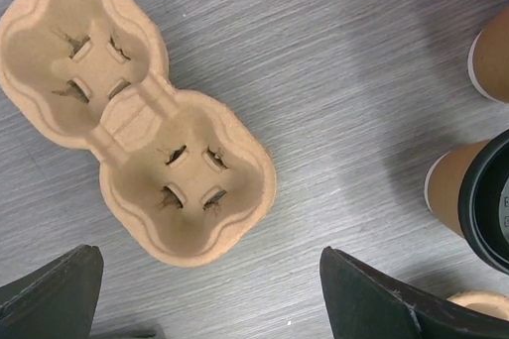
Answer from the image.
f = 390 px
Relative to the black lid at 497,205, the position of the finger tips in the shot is lower.
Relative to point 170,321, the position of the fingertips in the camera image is higher.
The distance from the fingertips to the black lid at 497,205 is 0.154 m.
